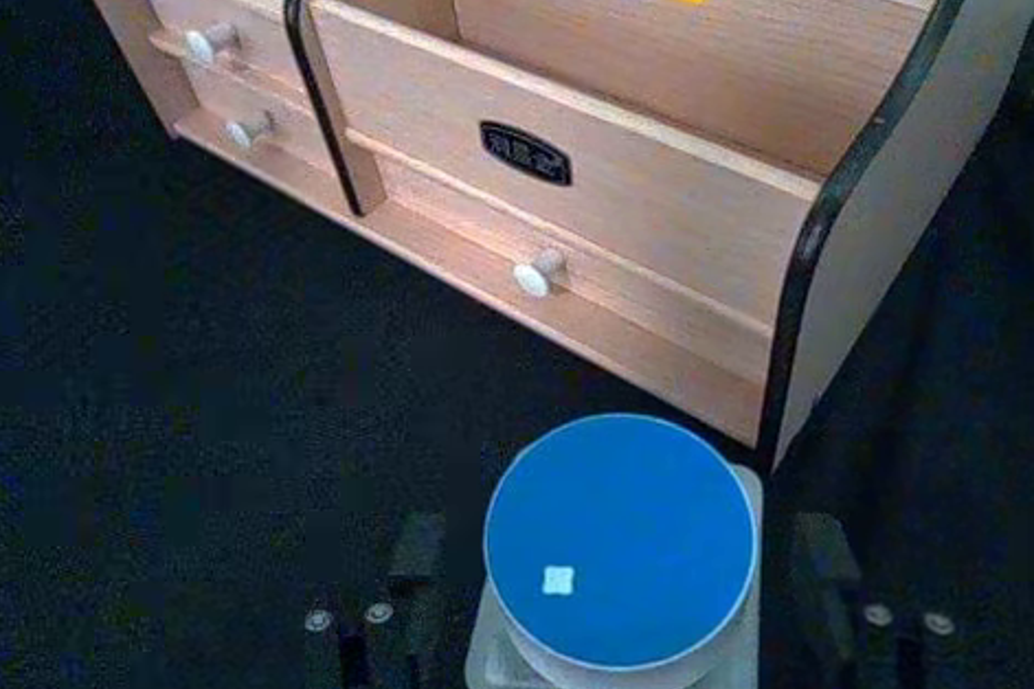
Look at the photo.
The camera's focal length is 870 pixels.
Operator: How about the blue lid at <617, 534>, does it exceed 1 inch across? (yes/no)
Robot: Yes
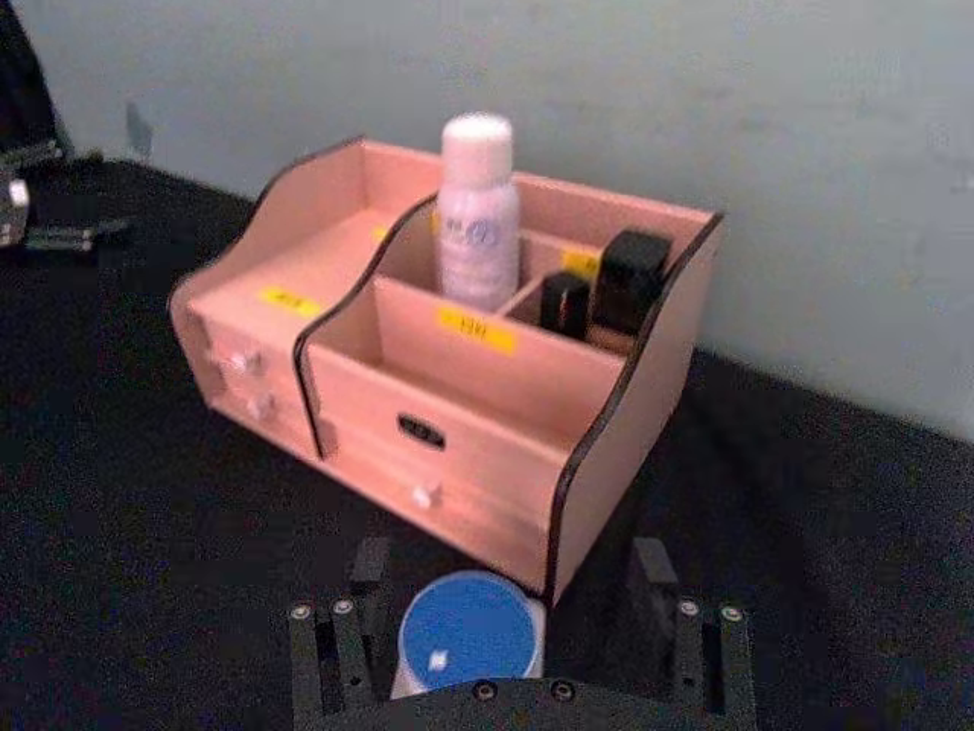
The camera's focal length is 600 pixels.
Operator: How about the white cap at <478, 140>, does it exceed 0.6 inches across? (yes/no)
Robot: Yes
